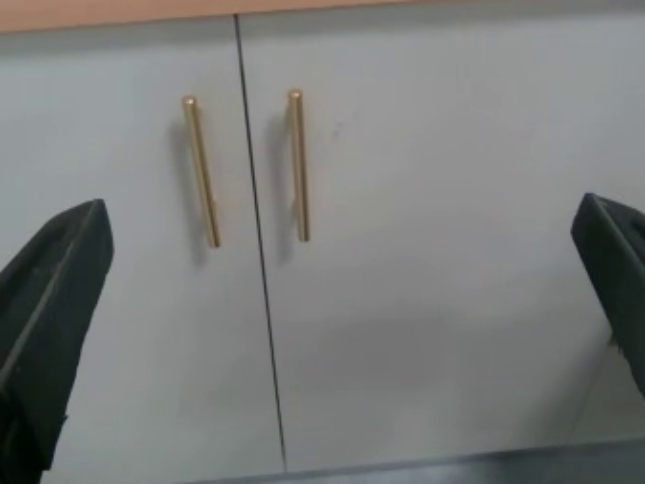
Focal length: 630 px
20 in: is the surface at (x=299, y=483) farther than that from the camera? yes
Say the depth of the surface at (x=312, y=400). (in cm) 76.7 cm
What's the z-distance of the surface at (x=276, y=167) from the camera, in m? 0.540 m
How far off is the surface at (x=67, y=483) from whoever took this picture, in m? 0.813 m
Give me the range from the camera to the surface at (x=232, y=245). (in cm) 58.8 cm
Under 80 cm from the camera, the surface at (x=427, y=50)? yes
